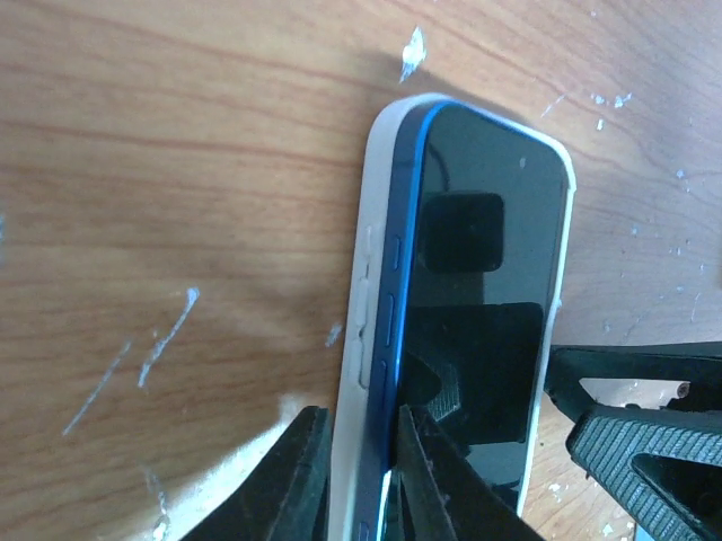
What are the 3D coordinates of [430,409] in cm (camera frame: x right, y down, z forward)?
(1.7, 3.3, 10.4)

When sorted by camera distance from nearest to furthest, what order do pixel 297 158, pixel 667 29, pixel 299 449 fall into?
pixel 299 449, pixel 297 158, pixel 667 29

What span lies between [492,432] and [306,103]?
0.325ft

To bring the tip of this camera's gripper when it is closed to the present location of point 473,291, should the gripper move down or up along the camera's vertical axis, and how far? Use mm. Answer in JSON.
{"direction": "up", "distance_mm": 30}

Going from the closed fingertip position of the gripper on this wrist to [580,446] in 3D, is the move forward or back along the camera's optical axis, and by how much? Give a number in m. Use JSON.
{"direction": "forward", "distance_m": 0.027}

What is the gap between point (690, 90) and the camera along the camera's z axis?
0.219 metres

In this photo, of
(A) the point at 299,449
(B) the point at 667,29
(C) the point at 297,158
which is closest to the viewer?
(A) the point at 299,449

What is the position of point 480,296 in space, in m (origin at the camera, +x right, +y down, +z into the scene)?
(0.031, 0.006, 0.111)

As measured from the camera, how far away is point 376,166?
99 millimetres

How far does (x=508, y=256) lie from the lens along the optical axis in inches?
4.60

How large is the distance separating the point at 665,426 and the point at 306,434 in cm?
9.7

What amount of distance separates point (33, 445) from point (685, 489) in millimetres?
154

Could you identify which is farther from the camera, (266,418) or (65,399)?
(266,418)

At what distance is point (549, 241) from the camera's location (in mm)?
130

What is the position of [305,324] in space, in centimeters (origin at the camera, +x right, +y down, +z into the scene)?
(-1.2, 1.2, 10.1)

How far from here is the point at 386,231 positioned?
0.096 meters

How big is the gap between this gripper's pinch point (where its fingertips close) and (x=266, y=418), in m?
0.022

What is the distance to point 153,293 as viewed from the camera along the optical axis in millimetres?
80

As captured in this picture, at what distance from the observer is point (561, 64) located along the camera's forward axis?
148 mm

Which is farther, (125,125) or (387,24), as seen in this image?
(387,24)

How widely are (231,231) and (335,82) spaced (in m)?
0.040

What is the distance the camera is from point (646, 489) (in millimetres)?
118

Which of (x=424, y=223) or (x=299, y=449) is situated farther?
(x=424, y=223)

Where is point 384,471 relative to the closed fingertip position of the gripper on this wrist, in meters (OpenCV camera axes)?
(0.004, 0.008, -0.001)

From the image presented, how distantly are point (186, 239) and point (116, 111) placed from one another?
0.024m

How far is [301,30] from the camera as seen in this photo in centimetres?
9.0
